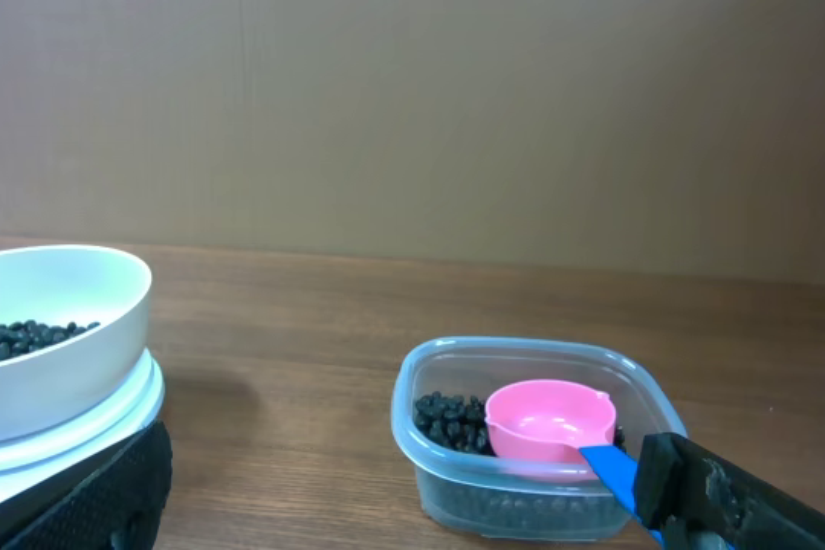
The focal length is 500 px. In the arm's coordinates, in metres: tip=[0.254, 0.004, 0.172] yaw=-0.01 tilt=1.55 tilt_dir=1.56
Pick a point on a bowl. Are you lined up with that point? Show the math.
Bowl: at (74, 298)
Spot straight below the gripper: below the picture
Gap right in the picture ≈ -0.260 m
Gap up in the picture ≈ 0.261 m
Picture right, in the arm's axes = (cos(yaw), sin(yaw)) = (cos(-0.01), sin(-0.01)) = (1.000, -0.010)
Picture up, in the arm's axes = (-sin(yaw), cos(yaw)) = (0.010, 1.000)
Move = gap right × picture right + gap up × picture up = -0.260 × (1.000, -0.010) + 0.261 × (0.010, 1.000) = (-0.257, 0.264) m
Goal = tip + move = (0.254, 0.004) + (-0.257, 0.264) = (-0.003, 0.268) m
Length of the move = √((-0.257)² + 0.264²) = 0.368 m
Lined up (within 0.02 m)? 0.368 ≥ 0.02, so no
